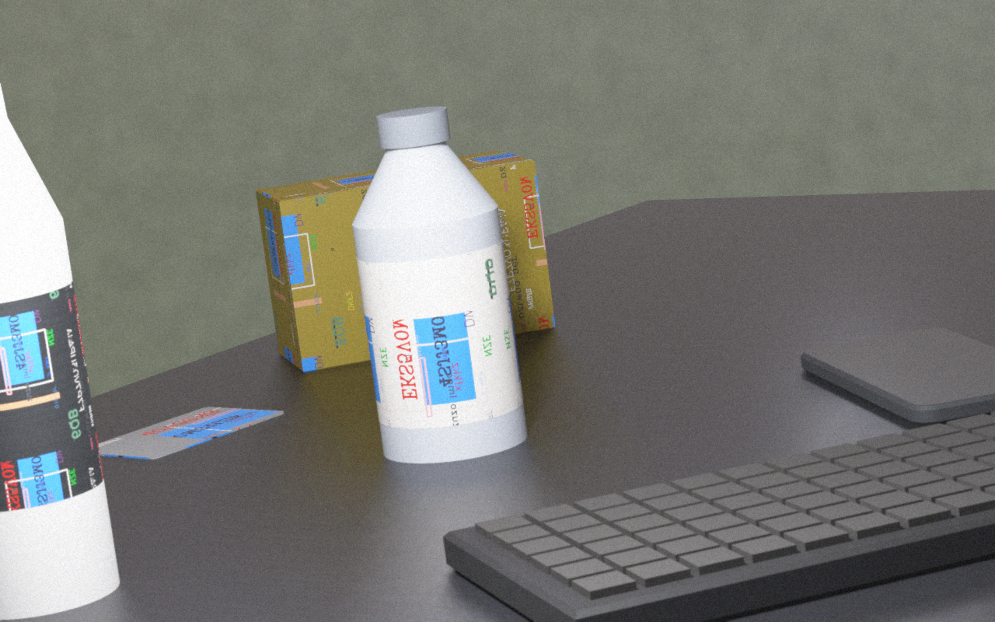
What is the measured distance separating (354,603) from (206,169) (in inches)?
139.44

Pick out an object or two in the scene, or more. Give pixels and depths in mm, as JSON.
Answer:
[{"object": "bottle", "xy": [436, 299], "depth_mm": 1146}]

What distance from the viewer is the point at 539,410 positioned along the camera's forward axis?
1233 millimetres

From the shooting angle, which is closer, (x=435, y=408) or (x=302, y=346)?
(x=435, y=408)

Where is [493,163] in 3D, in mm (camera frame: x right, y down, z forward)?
(-2, -75, 1415)

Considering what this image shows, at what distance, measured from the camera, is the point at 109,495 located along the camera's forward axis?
3.860ft

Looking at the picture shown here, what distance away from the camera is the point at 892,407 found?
44.74 inches

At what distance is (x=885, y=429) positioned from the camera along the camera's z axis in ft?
3.66

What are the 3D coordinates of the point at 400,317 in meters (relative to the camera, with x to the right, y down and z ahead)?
(-0.040, 0.003, 1.151)

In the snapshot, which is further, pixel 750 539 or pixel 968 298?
pixel 968 298

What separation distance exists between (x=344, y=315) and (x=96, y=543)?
396 mm

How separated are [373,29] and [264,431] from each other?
3.15 m

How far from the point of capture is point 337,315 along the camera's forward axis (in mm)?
1391

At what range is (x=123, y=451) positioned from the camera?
1.26m

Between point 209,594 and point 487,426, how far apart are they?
0.20m

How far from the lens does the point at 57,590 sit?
1000 millimetres

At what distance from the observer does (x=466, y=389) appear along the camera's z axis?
45.41 inches

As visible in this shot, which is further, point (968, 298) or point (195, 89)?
point (195, 89)
